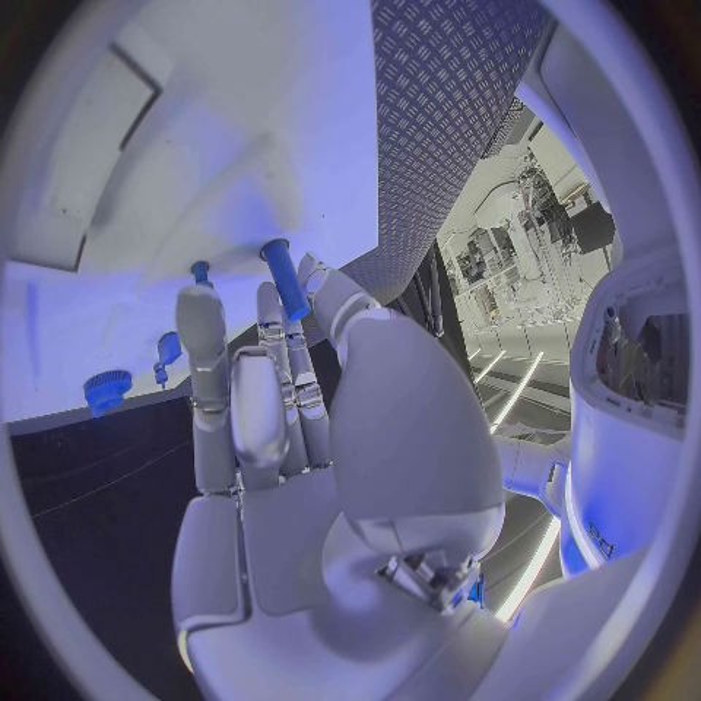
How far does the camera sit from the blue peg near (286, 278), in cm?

Roughly 11.1 centimetres.

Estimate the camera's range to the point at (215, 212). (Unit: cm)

Estimated at 7.5 centimetres.

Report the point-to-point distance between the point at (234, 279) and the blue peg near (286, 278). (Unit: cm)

I get 5.2 centimetres.

